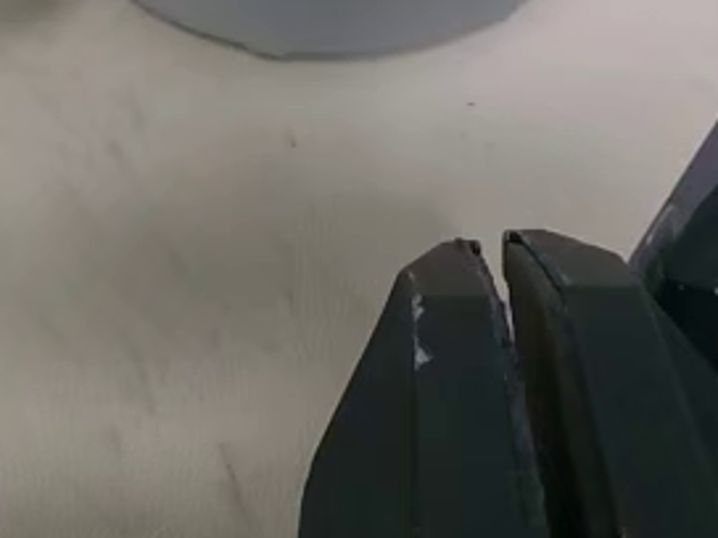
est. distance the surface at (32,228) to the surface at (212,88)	3.1 cm.
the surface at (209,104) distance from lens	14.4 cm.
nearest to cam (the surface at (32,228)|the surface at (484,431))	The surface at (484,431).
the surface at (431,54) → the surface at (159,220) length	4.6 cm.
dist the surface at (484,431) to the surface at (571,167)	8.1 cm.
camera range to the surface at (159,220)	13.6 cm.
